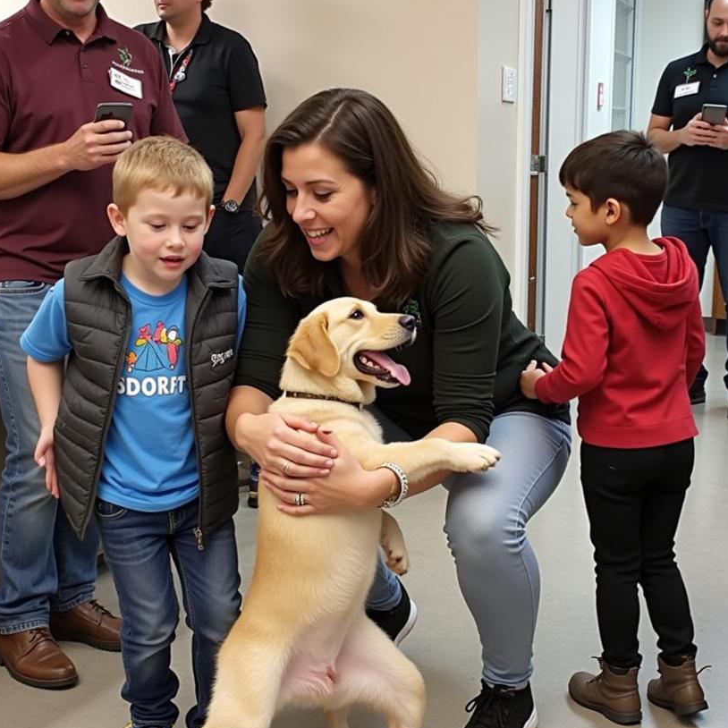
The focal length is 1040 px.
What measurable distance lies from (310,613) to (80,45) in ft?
4.26

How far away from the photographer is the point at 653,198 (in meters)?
1.99

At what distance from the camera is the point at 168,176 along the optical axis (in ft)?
5.65

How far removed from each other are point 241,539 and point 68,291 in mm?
1308

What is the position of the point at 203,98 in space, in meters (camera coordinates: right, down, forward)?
(-0.54, -0.90, 3.48)

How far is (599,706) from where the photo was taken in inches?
81.4

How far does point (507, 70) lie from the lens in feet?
11.9

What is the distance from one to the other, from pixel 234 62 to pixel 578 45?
208 cm

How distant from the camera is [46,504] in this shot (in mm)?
2189

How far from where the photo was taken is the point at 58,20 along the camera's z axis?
216 cm

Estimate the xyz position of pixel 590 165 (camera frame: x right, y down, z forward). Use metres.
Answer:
(0.44, -0.38, 2.00)

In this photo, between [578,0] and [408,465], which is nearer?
[408,465]

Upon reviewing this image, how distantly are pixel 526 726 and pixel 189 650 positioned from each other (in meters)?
0.79

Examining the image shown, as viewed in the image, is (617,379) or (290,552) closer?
(290,552)

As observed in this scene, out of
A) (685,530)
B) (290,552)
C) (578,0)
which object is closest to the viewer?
(290,552)

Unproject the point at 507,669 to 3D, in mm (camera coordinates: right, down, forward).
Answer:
(258, 550, 1906)

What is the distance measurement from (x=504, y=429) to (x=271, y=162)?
66cm

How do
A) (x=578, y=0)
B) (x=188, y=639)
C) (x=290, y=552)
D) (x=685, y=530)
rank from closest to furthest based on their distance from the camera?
(x=290, y=552) → (x=188, y=639) → (x=685, y=530) → (x=578, y=0)

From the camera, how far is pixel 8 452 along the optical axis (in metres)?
2.28

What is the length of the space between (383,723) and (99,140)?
1.26 metres

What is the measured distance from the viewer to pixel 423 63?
347cm

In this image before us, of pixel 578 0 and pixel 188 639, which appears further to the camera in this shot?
pixel 578 0

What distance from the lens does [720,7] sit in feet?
13.7
